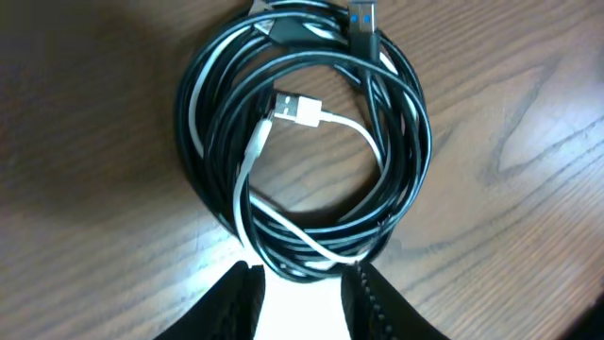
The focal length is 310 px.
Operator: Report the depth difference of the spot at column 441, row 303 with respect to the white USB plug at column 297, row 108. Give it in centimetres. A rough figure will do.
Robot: ~4cm.
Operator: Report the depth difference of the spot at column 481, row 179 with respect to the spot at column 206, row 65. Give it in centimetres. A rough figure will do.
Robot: ~7cm.
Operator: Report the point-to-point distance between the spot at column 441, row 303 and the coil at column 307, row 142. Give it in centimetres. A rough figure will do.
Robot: ~15cm.
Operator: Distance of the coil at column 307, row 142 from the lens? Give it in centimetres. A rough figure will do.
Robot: ~17cm.
